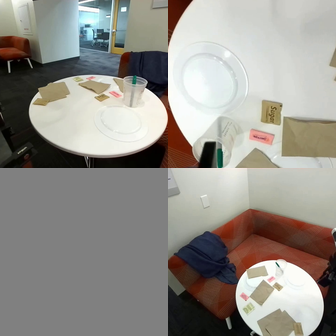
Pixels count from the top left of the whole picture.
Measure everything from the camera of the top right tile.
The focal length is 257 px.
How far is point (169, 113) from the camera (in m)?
1.110
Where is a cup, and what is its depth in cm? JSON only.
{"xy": [228, 132], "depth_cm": 65.5}
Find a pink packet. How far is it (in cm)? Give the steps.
Location: (261, 136)
Edges: (249, 133), (273, 140)
Size in the image = sqrt((273 - 249)**2 + (140 - 133)**2) = 25 px
Actual size ~ 6.2 cm
Distance from the camera = focal length * actual size / size in the image = 257 * 6.2 / 25 = 63.7 cm
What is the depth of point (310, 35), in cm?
50.3
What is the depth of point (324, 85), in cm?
55.1
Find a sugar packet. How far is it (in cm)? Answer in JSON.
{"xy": [271, 112], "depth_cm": 61.9}
